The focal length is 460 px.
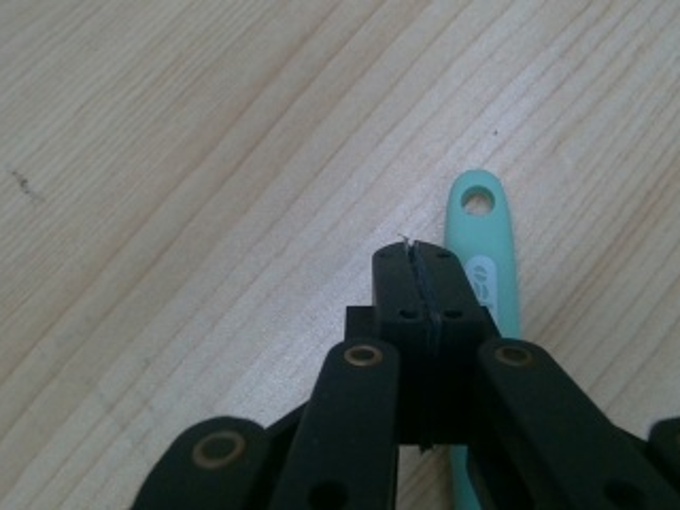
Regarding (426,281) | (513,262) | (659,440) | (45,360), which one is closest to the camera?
(659,440)

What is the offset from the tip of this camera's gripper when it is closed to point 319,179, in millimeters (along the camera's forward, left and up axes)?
(13, 21, 28)

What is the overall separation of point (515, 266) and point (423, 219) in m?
0.025

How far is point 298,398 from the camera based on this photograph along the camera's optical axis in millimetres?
116

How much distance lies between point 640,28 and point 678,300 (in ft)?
0.233

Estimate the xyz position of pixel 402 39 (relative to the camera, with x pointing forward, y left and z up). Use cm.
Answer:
(12.9, -1.8, 6.1)

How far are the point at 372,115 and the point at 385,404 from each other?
0.287 feet

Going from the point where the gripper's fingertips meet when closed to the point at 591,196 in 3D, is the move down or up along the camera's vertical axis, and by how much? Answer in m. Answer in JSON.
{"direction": "up", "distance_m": 0.022}

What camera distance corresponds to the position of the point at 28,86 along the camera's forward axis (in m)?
0.151

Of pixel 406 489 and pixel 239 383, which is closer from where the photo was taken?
pixel 406 489

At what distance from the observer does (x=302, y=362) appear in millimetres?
118

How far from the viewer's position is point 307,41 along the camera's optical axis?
13.4 centimetres

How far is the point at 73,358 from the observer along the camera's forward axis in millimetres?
131

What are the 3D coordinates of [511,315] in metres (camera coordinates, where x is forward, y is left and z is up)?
(0.097, -0.037, -0.013)

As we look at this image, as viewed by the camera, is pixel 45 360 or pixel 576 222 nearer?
pixel 576 222

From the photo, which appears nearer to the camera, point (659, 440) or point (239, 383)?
point (659, 440)

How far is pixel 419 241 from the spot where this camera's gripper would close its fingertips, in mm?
12

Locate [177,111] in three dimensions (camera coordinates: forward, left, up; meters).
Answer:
(0.139, 0.048, 0.042)

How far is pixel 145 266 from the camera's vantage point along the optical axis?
0.131m

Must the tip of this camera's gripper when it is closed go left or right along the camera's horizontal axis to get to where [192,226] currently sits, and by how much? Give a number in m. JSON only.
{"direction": "left", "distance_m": 0.056}

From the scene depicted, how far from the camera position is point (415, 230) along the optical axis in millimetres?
118

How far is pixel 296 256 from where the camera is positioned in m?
0.123

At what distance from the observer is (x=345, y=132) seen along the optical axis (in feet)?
0.416

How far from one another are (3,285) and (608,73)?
0.589 ft

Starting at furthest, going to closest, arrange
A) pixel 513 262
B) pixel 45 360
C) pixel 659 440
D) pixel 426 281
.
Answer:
pixel 45 360 → pixel 513 262 → pixel 426 281 → pixel 659 440
